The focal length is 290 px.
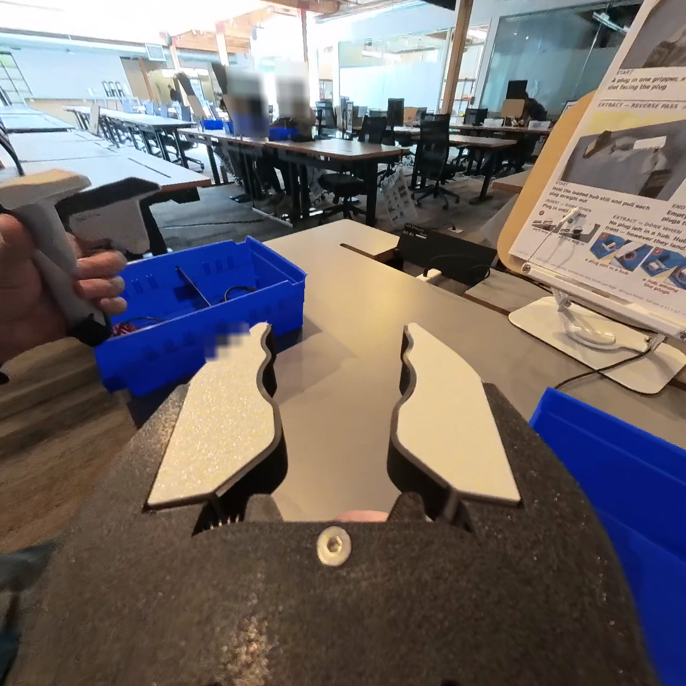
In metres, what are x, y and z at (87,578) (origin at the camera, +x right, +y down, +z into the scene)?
(-0.044, 0.040, 0.049)

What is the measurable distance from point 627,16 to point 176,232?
781.0 cm

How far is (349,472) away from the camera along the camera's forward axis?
12.30 inches

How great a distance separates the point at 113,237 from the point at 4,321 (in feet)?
0.355

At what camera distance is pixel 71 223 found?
0.259 meters

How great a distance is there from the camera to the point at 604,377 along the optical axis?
42.8cm

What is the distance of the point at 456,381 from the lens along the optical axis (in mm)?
91

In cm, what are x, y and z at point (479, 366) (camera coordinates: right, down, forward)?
(20.9, 3.6, 44.1)

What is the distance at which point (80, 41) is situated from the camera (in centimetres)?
464.9

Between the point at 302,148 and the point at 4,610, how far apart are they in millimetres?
2876

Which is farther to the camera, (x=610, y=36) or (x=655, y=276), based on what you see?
(x=610, y=36)

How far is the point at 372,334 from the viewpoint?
0.498m

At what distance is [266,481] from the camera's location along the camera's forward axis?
7.2cm

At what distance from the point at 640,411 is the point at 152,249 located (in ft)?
6.623

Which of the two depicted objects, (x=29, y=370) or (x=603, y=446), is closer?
(x=603, y=446)

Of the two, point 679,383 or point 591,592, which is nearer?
point 591,592

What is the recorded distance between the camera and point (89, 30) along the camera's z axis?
15.118ft

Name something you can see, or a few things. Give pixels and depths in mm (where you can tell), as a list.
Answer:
- grey worktop (356, 282): 643 mm
- divided blue bin (208, 345)
